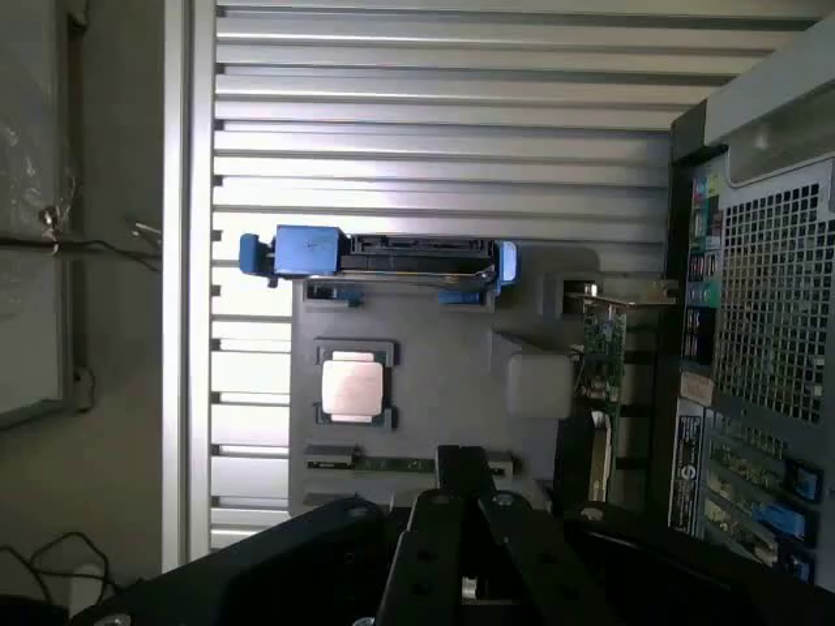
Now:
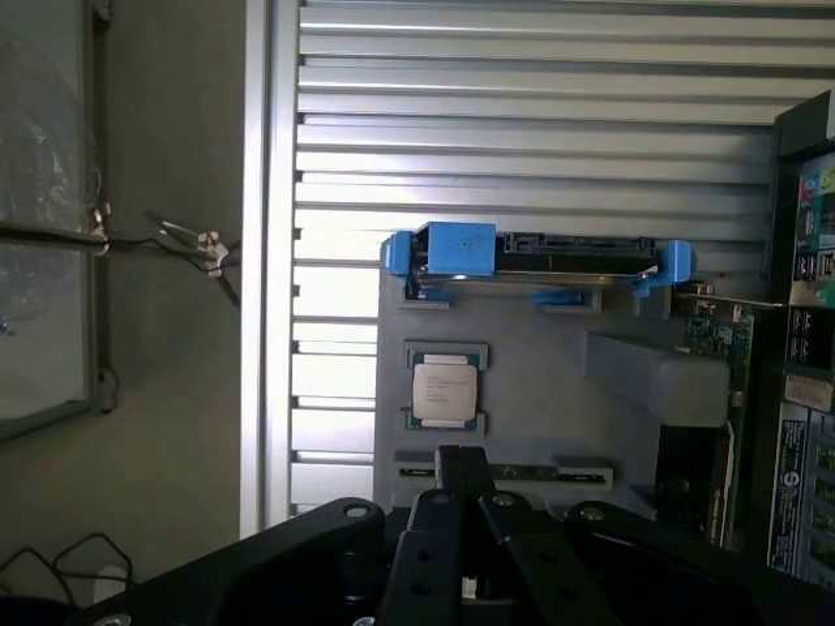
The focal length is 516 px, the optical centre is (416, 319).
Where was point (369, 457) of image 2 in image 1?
[285, 450]
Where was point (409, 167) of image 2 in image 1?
[319, 172]
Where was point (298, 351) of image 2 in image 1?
[218, 348]
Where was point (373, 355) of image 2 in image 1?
[288, 352]
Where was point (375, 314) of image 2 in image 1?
[289, 313]
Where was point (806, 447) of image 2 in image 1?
[702, 442]
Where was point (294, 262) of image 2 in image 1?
[212, 263]
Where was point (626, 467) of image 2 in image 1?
[530, 461]
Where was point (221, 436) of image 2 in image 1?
hidden
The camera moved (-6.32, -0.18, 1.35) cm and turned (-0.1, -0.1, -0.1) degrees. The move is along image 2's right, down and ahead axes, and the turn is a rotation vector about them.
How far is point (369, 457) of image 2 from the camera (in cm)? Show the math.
Same point in image 1: (285, 450)
Lens distortion: small
Without the rotation = (285, 450) rotated by (0.1, 0.1, 0.1) degrees = (286, 449)
Disparity in x = 286 - 369 = -83 px
Pixels from centre = 286 - 416 = -130 px
Depth = (focal length * move right - pixels from centre * move ahead) / disparity = (516 * (-6.32) - (-130) * 1.35) / (-83) = (-3261.12 - (-175.5)) / (-83) = -3085.62 / (-83) = 37.2 cm
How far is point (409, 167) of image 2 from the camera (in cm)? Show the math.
Same point in image 1: (319, 172)
Lens distortion: small
Without the rotation = (319, 172) rotated by (0.1, 0.1, 0.1) degrees = (320, 171)
Disparity in x = 320 - 409 = -89 px
Pixels from centre = 320 - 416 = -96 px
Depth = (focal length * move right - pixels from centre * move ahead) / disparity = (516 * (-6.32) - (-96) * 1.35) / (-89) = (-3261.12 - (-129.6)) / (-89) = -3131.52 / (-89) = 35.2 cm
